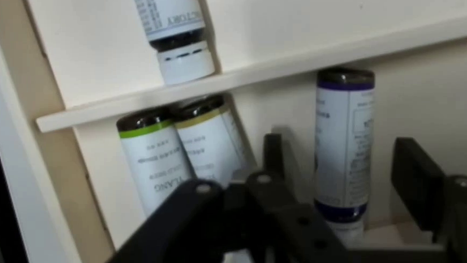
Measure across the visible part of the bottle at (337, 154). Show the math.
Actual size ≈ 2.4 cm
Edges: (314, 154), (371, 156)
Size in pixels = √((371 − 314)² + (156 − 154)²) = 57 px
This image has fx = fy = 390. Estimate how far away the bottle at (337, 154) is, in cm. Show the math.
Distance = focal length × actual size ÷ size in pixels = 390 × 2.4 ÷ 57 = 16.4 cm
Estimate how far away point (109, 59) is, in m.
0.177
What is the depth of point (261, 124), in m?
0.183
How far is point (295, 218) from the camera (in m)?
0.097
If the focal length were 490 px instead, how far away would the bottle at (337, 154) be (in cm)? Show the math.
Distance = focal length × actual size ÷ size in pixels = 490 × 2.4 ÷ 57 = 20.6 cm
